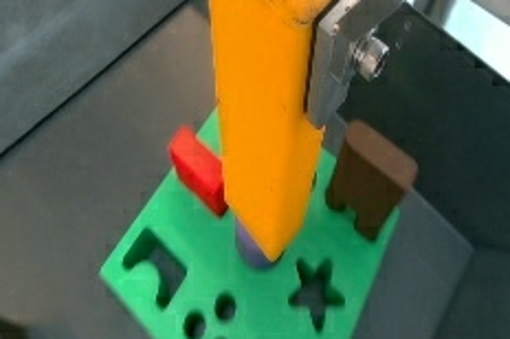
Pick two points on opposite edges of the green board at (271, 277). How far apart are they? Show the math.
Real size ≈ 23.9 cm
Edges: (136, 225), (359, 312)
Apparent size = √((359 - 136)² + (312 - 225)²) = 239 px
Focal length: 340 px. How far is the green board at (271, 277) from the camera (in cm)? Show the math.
Distance from the camera = focal length × real size / apparent size = 340 × 23.9 / 239 = 34.0 cm
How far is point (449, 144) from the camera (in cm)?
39.3
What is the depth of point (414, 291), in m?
0.391
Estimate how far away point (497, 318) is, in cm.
34.5
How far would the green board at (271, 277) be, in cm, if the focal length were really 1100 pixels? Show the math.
Distance from the camera = focal length × real size / apparent size = 1100 × 23.9 / 239 = 110.0 cm
